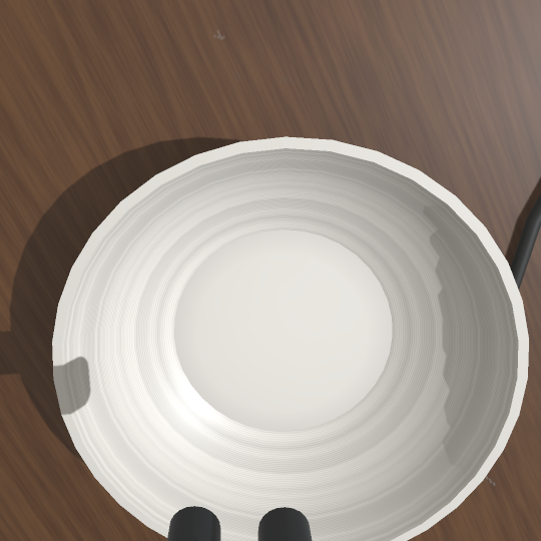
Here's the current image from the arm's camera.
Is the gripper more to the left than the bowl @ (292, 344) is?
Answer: Yes.
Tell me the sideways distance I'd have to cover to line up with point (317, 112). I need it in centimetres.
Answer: Right by 2.5 cm.
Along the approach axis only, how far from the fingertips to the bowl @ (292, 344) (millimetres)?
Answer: 104 mm.
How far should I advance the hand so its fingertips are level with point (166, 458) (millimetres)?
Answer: 92 mm.
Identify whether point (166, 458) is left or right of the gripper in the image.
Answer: Left.
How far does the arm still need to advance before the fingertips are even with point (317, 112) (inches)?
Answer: 4.1 in.
